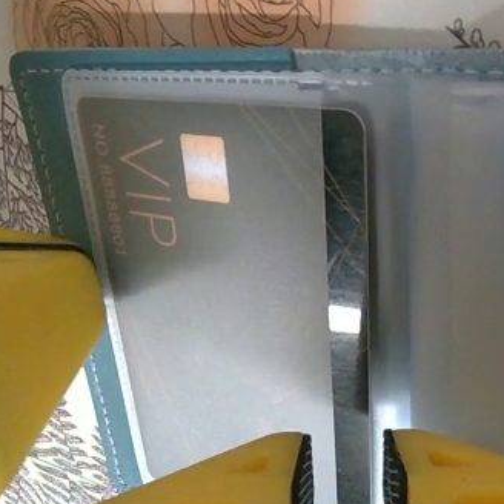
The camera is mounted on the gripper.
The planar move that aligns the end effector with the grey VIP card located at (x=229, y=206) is 1.9 centimetres to the left and 3.4 centimetres up.
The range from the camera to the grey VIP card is 9.6 centimetres.
